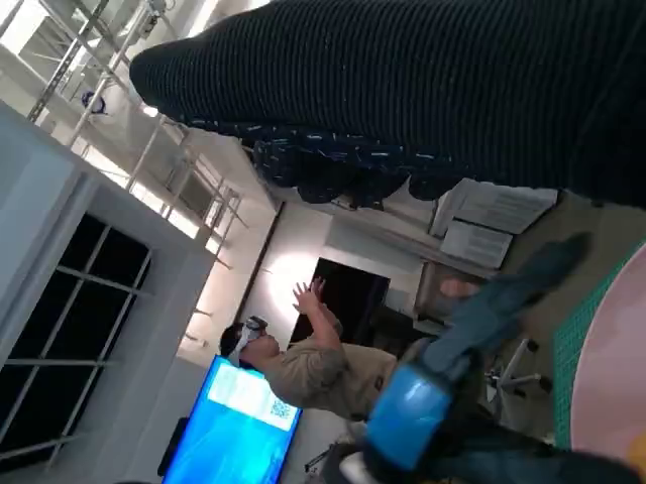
**The surface at (401, 461) or the surface at (521, 28): which one is nearer the camera?**
Of the surface at (401, 461) and the surface at (521, 28), nearest the camera position is the surface at (521, 28).

**For the surface at (424, 70) and the person at (304, 368), which is farther from the camera?**
Between the surface at (424, 70) and the person at (304, 368), the object deeper in the scene is the person at (304, 368).

**How much distance separates the camera from the surface at (523, 307)? Give it in centimetres.**
In camera coordinates, the surface at (523, 307) has a depth of 19.0 centimetres.

**How far from the camera would you say the surface at (477, 36) is? Give it in centimetres.**
Along the camera's viewing axis, the surface at (477, 36) is 8.4 centimetres out.

**What distance separates the surface at (306, 362) from the camera? Give it in centimetres.**
From where the picture was taken, the surface at (306, 362) is about 137.7 centimetres away.

**What's the camera's distance to the surface at (555, 100)? Give it in centimetres.**
The range from the camera to the surface at (555, 100) is 8.0 centimetres.

